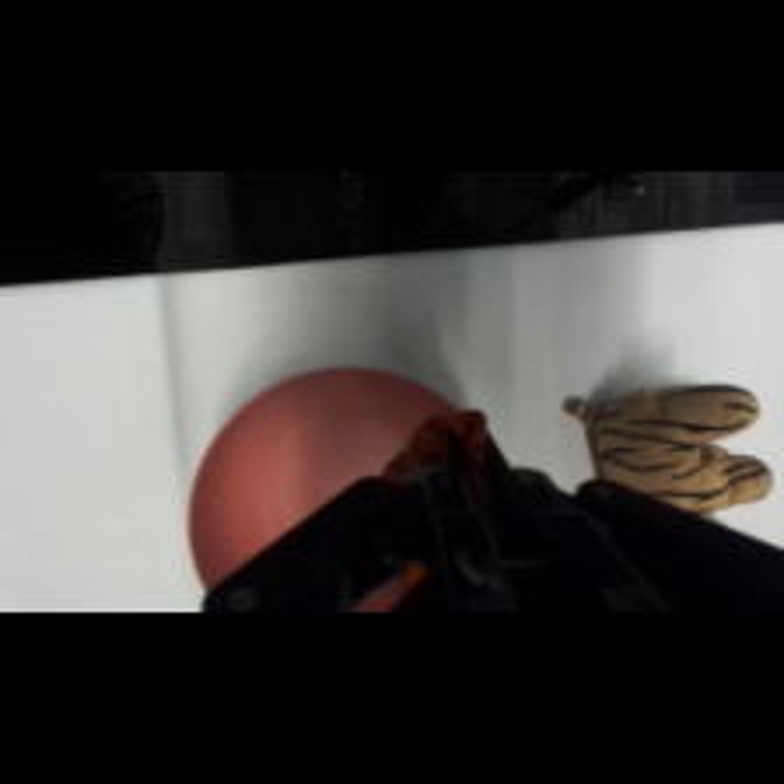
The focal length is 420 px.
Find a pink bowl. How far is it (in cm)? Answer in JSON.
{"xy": [288, 474], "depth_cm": 27.9}
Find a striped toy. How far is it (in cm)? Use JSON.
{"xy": [680, 446], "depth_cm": 23.7}
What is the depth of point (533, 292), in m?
0.282
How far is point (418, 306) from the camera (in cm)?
27.9
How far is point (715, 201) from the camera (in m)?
1.024
